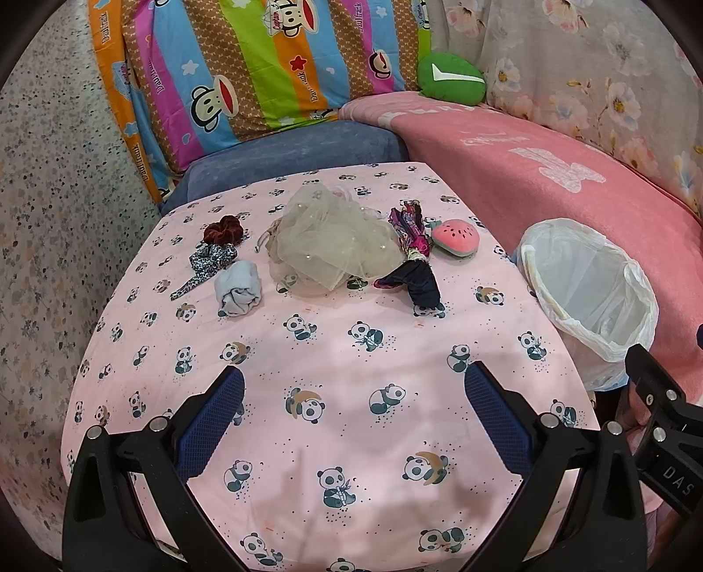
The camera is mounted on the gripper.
Straight-line distance, the spot at (419, 174) to the grey wad located at (237, 288): 44.3 centimetres.
From the lens, the spot at (362, 74) is about 92.8 centimetres away.
Between the spot at (255, 164) and the spot at (393, 210), the distance is 50.5 centimetres.
The spot at (199, 90) and the spot at (374, 513) sit about 116.9 centimetres from each other.
Going straight from the spot at (362, 74) to the spot at (391, 334) covers 118.4 centimetres.
Looking at the grey wad located at (237, 288) and the spot at (374, 513), what sits nearer the lens is the spot at (374, 513).
